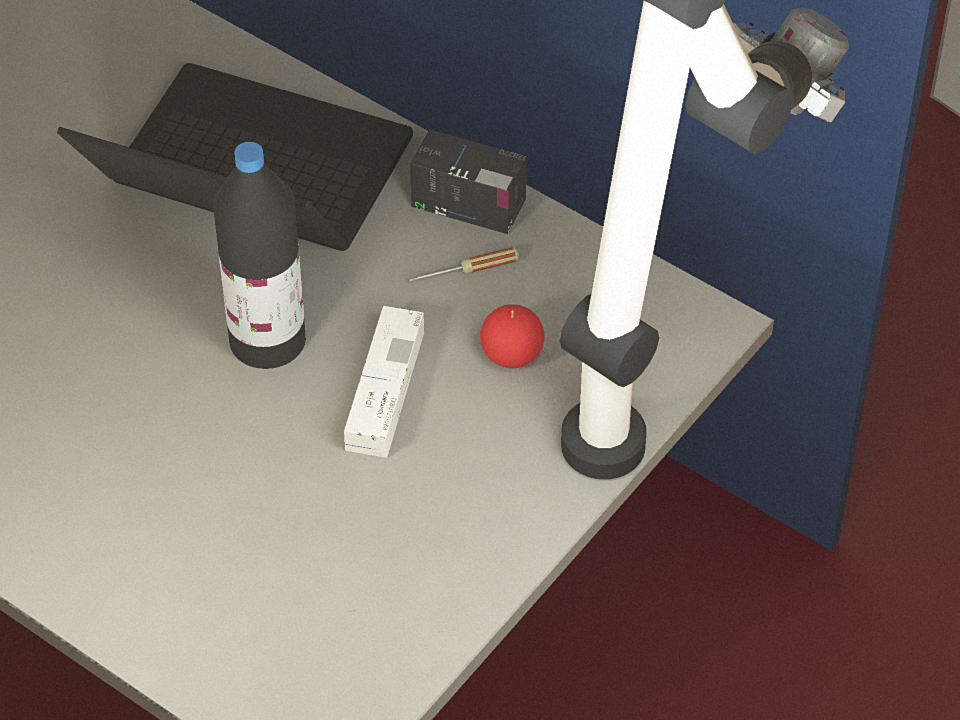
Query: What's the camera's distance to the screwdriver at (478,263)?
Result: about 3.06 m
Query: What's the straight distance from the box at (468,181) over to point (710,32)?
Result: about 0.66 m
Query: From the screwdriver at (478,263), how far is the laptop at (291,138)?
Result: about 0.31 m
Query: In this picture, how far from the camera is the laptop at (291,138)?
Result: about 3.20 m
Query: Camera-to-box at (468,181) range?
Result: about 3.07 m
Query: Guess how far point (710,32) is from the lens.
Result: about 2.46 m
